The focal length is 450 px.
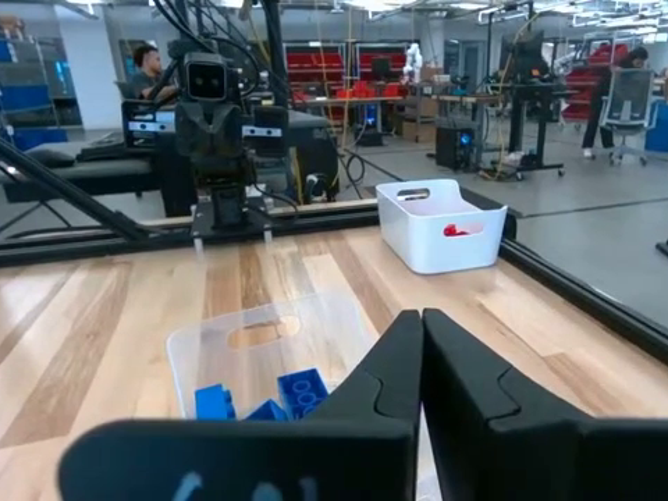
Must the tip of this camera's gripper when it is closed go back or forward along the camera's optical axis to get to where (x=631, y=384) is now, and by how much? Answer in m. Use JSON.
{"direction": "forward", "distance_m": 0.246}

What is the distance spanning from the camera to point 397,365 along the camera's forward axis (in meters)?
0.074

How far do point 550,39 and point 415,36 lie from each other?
1.370 m

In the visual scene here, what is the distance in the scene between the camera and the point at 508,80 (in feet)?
14.312

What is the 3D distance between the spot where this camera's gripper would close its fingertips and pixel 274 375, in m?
0.318

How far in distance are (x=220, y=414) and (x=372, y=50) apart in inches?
181.32

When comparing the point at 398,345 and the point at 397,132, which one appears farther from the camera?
the point at 397,132

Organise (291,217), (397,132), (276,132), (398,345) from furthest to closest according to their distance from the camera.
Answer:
(397,132) → (291,217) → (276,132) → (398,345)

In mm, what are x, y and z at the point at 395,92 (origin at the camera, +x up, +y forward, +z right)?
(1587, 4478, 633)

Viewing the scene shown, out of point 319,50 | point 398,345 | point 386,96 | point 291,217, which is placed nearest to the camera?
point 398,345

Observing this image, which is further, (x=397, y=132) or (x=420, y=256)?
(x=397, y=132)

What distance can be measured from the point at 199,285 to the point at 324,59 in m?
3.952

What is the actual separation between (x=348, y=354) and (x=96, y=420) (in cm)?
21.1

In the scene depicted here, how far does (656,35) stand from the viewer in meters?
4.334

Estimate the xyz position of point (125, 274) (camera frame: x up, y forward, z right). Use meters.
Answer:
(-0.033, 0.636, -0.280)

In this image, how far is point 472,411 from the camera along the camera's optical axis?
0.199 feet

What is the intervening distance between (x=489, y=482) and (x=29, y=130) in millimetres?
4814

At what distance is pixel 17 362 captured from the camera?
44.7 cm

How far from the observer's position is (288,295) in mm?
551

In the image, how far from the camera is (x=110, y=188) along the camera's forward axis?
1065 millimetres

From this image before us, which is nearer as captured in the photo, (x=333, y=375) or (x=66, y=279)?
(x=333, y=375)

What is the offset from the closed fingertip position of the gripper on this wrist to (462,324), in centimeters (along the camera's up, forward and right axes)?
(-5.9, 35.5, 11.5)

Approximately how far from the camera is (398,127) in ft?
15.737

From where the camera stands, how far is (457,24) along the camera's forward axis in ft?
14.221

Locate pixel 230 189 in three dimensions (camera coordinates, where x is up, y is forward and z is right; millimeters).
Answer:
(95, 726, -161)

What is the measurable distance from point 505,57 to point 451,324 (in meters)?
4.924

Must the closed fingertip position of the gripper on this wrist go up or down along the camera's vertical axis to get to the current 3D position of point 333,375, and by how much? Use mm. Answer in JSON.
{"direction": "down", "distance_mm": 91}
